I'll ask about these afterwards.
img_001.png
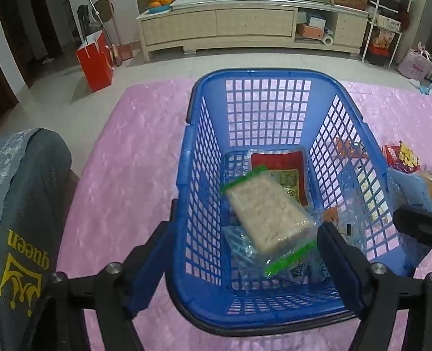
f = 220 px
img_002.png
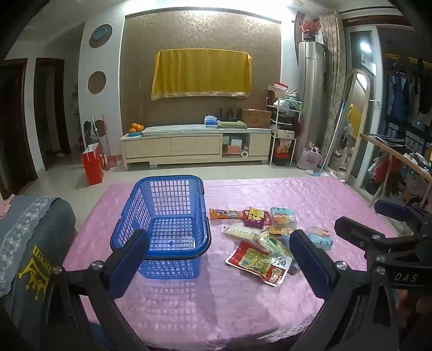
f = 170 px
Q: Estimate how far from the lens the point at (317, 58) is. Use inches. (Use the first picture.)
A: 50.0 inches
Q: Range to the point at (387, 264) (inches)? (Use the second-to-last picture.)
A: 4.8 inches
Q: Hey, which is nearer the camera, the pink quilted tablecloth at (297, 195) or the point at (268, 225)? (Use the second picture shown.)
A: the point at (268, 225)
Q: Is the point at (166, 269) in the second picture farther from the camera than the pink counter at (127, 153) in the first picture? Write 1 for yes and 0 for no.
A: 0
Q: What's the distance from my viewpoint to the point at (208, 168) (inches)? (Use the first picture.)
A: 9.7 inches
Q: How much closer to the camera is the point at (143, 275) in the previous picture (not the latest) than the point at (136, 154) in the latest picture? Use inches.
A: 59.9 inches
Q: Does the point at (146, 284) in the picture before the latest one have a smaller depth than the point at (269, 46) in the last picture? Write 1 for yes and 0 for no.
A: 1
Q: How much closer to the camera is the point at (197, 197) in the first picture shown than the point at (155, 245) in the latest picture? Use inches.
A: 7.0 inches
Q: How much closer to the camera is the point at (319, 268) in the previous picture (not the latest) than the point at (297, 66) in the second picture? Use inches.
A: 55.3 inches
